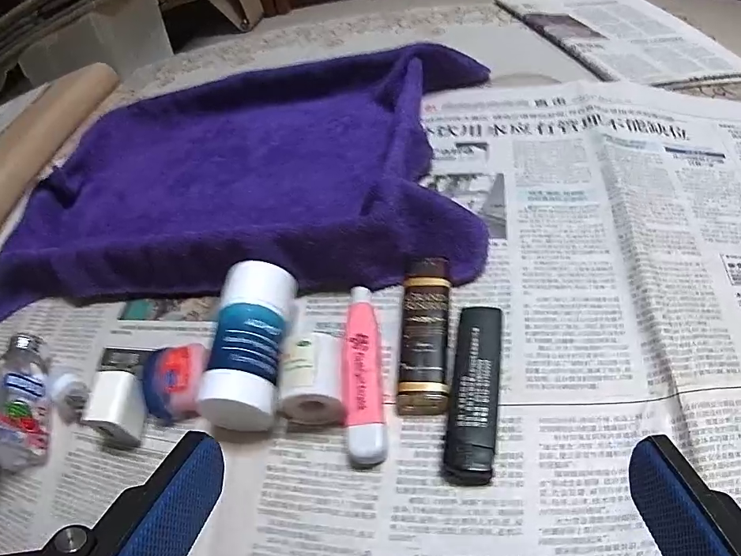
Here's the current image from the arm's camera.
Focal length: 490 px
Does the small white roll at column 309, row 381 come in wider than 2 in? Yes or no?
no
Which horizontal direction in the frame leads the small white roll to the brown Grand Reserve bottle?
right
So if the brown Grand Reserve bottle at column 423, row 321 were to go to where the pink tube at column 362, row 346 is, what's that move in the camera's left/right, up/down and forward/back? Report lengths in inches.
left by 1.1 in, then down by 0.4 in, then back by 0.2 in
